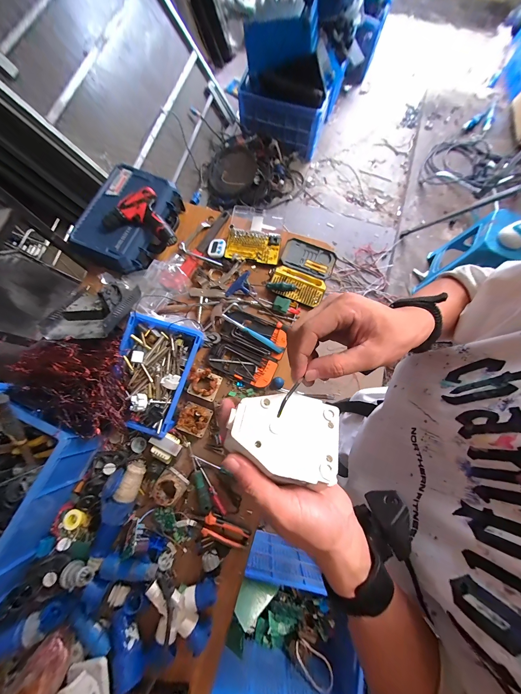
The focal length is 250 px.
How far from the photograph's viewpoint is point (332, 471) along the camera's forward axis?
191 millimetres

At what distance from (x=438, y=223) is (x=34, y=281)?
246.0cm

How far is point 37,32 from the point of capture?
1102 millimetres

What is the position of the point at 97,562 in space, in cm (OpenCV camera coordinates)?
(-41.3, 54.5, 62.6)

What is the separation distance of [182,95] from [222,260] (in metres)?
1.603

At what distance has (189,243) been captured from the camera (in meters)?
0.885

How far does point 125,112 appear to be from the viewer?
1.508m

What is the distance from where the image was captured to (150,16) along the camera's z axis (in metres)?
1.512

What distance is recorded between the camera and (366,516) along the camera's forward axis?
239mm

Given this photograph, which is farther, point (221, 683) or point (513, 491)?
point (221, 683)

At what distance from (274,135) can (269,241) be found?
5.302 feet

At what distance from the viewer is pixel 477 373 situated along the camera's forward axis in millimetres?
265

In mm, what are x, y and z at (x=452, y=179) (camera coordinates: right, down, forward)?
(1580, -1383, 2038)

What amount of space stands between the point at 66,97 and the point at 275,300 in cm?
143.7

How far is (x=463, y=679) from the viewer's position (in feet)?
0.682

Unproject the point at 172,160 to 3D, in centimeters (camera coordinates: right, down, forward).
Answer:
(-57.8, -123.4, 163.2)

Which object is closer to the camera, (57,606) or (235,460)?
(235,460)

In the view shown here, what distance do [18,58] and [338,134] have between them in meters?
2.157

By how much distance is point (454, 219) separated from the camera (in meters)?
1.805

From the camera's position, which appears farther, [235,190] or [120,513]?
[235,190]

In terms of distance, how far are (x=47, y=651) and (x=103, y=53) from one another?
7.853 feet

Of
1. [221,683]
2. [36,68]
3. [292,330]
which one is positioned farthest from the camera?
[36,68]

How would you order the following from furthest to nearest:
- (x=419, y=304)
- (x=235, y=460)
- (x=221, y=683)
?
(x=221, y=683)
(x=419, y=304)
(x=235, y=460)
